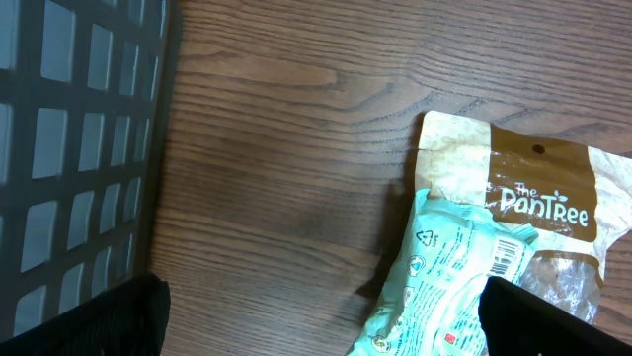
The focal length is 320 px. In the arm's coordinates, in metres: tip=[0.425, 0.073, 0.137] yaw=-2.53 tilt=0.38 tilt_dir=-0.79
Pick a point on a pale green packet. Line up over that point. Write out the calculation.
Pale green packet: pixel (459, 250)
Going straight down, the gripper lands at: (328, 208)
Gap right in the image ≈ 0.076 m
Gap up in the image ≈ -0.014 m
Image right, in the arm's axes = (cos(yaw), sin(yaw)) = (cos(-2.53), sin(-2.53)) = (-0.819, -0.574)
Image up, in the arm's axes = (-sin(yaw), cos(yaw)) = (0.574, -0.819)
Move = gap right · image right + gap up · image up = 0.076 · (-0.819, -0.574) + (-0.014) · (0.574, -0.819) = (-0.070, -0.032) m
New position = tip + move = (0.425, 0.073) + (-0.070, -0.032) = (0.355, 0.041) m
Length of the move = √((-0.070)² + (-0.032)²) = 0.077 m
Lined up to begin with (within 0.02 m)? 0.077 ≥ 0.02, so no
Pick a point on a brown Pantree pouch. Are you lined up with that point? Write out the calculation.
Brown Pantree pouch: pixel (549, 183)
Going straight down, the gripper lands at: (328, 208)
Gap right in the image ≈ 0.136 m
Gap up in the image ≈ 0.023 m
Image right, in the arm's axes = (cos(yaw), sin(yaw)) = (cos(-2.53), sin(-2.53)) = (-0.819, -0.574)
Image up, in the arm's axes = (-sin(yaw), cos(yaw)) = (0.574, -0.819)
Move = gap right · image right + gap up · image up = 0.136 · (-0.819, -0.574) + 0.023 · (0.574, -0.819) = (-0.098, -0.097) m
New position = tip + move = (0.425, 0.073) + (-0.098, -0.097) = (0.327, -0.024) m
Length of the move = √((-0.098)² + (-0.097)²) = 0.138 m
Lined up (within 0.02 m)? 0.138 ≥ 0.02, so no
